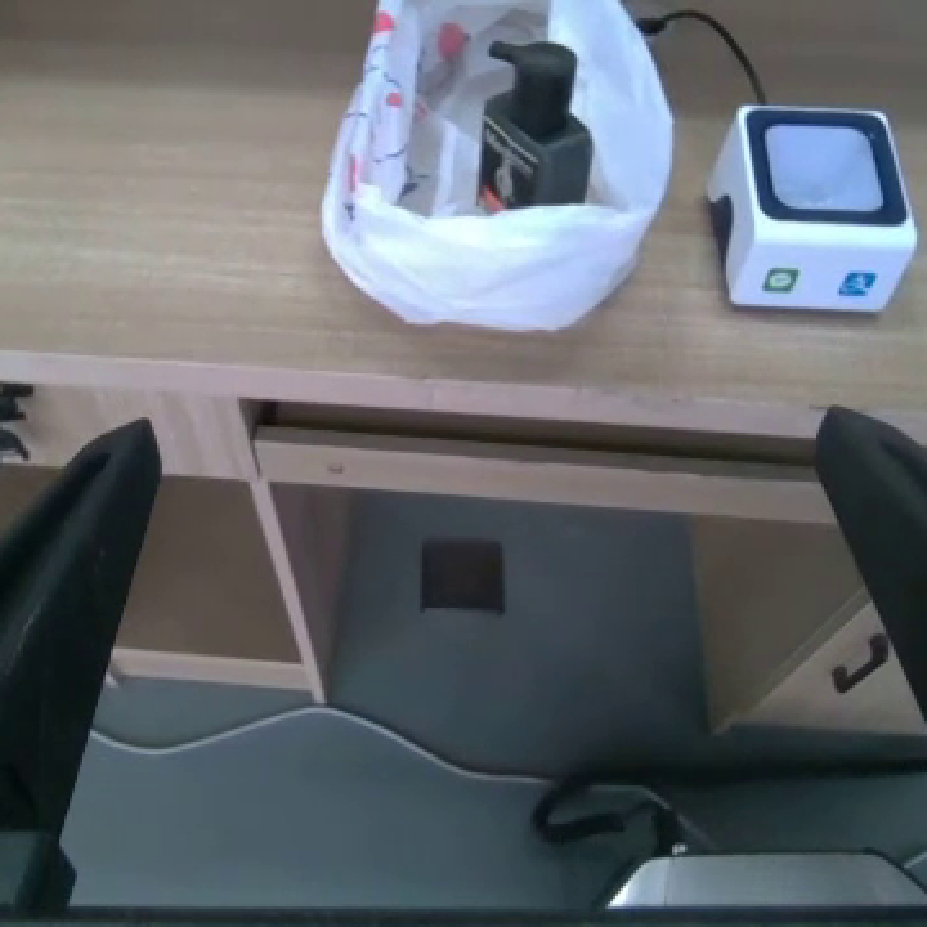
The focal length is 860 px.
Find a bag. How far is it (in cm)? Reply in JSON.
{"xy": [516, 269], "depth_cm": 42.5}
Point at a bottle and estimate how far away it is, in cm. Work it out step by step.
Position in the image: (539, 142)
Endpoints: (482, 127), (583, 127)
Apparent size = 583 - 482 = 101 px
Actual size ≈ 5.4 cm
Depth = focal length × actual size / apparent size = 860 × 5.4 / 101 = 46.0 cm
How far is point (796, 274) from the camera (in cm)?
48.2
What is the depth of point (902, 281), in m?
0.521
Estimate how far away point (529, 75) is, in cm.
42.2
